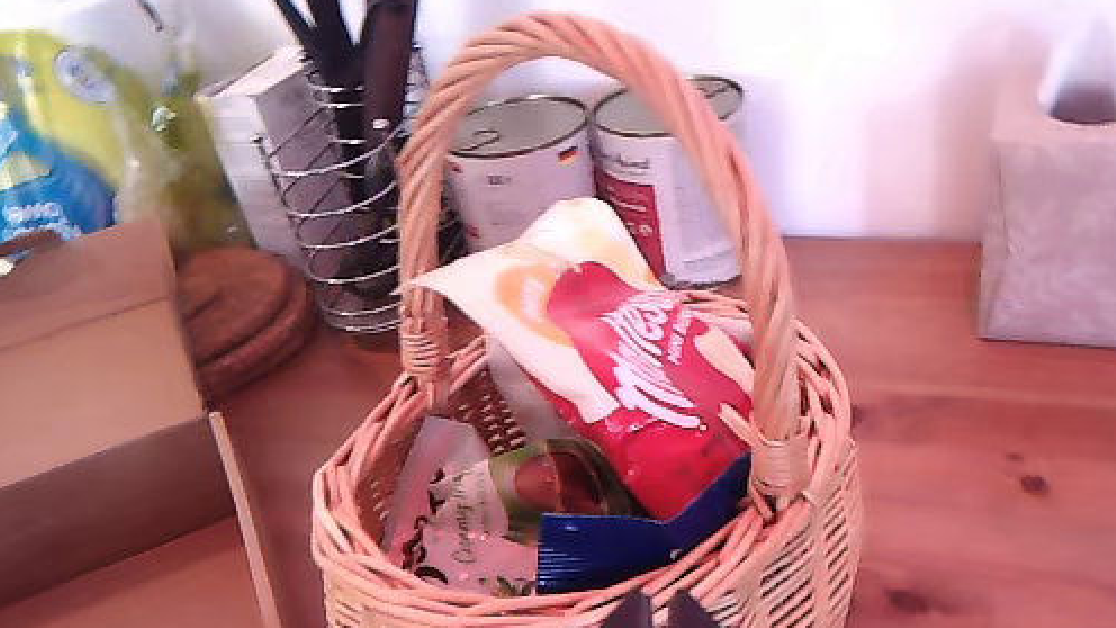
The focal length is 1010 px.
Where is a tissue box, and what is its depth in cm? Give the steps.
Position in the image: (1090, 201)
Opposite edges: (1077, 345), (1104, 15)
Span in pixels = √((1104 − 1077)² + (345 − 15)²) = 331 px
Actual span ≈ 17.4 cm
Distance = focal length × actual span / span in pixels = 1010 × 17.4 / 331 = 53.1 cm
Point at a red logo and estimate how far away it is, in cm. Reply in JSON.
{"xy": [628, 370], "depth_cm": 35.2}
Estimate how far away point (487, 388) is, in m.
0.433
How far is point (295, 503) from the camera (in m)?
0.559
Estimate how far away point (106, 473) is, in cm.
51.1
